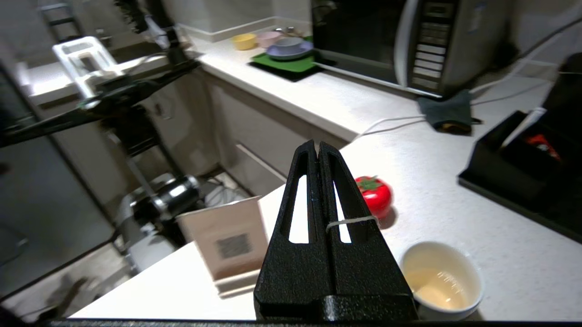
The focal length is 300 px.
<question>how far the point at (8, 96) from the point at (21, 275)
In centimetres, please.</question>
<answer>98.2 centimeters</answer>
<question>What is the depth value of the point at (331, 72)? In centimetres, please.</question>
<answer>103.8 centimeters</answer>
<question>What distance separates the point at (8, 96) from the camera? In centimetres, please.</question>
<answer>96.2 centimeters</answer>
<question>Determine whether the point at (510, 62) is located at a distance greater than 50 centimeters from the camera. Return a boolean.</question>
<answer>true</answer>
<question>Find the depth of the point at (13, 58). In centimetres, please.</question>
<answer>125.1 centimeters</answer>
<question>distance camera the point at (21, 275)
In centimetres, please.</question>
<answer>143.7 centimeters</answer>
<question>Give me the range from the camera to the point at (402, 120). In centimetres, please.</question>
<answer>76.1 centimeters</answer>
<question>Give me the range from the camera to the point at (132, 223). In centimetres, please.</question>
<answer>139.7 centimeters</answer>
